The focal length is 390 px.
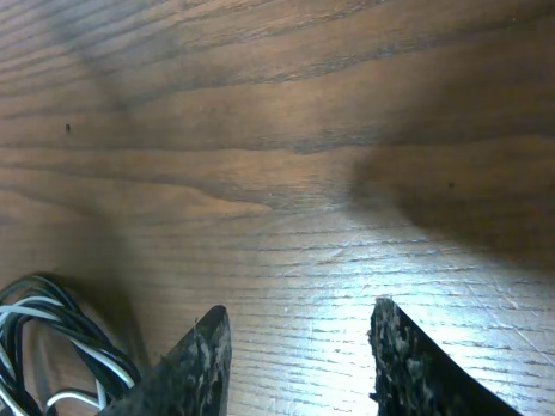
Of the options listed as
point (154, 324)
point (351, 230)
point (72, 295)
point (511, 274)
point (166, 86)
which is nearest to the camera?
point (511, 274)

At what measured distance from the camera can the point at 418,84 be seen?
11.7 centimetres

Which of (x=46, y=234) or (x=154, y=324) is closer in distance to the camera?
(x=154, y=324)

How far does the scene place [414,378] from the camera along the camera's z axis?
0.216 ft

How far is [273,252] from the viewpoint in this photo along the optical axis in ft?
0.49

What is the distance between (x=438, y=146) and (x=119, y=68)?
5.64 inches

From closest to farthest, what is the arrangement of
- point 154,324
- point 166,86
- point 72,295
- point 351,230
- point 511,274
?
1. point 511,274
2. point 351,230
3. point 166,86
4. point 154,324
5. point 72,295

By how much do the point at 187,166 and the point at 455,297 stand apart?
11.4 cm

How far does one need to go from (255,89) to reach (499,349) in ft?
0.39

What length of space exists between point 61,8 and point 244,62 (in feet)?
0.37

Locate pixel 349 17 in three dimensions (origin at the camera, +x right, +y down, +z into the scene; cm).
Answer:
(2.4, -6.3, 12.5)

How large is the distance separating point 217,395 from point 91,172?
0.488 feet

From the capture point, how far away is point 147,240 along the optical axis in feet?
0.60

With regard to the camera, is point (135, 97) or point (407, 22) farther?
point (135, 97)

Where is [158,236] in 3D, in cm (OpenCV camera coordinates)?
(-5.4, 1.3, 17.9)

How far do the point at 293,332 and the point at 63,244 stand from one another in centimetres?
14.1

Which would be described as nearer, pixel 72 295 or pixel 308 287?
pixel 308 287

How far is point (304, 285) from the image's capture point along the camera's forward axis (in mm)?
145

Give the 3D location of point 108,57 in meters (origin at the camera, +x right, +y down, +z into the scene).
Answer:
(-0.078, -0.070, 0.181)

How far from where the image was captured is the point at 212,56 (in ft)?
0.50

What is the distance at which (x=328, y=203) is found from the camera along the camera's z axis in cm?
13.6

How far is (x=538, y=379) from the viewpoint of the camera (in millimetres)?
111

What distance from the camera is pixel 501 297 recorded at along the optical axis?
0.371 feet
